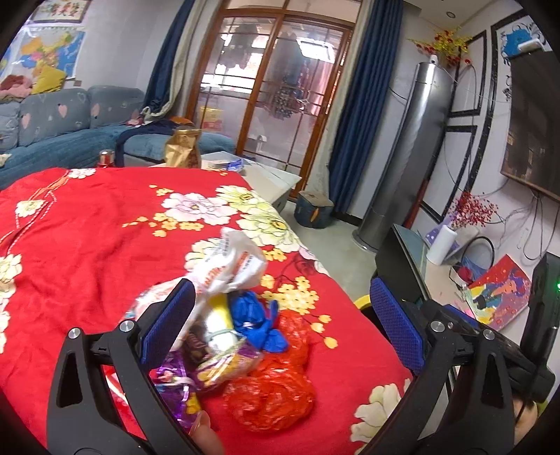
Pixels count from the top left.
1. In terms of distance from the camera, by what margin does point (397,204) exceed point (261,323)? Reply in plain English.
The range offset of point (397,204) beyond point (261,323) is 4.7 feet.
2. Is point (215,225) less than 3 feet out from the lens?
Yes.
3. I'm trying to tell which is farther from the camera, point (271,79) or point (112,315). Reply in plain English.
Between point (271,79) and point (112,315), the more distant from the lens is point (271,79).
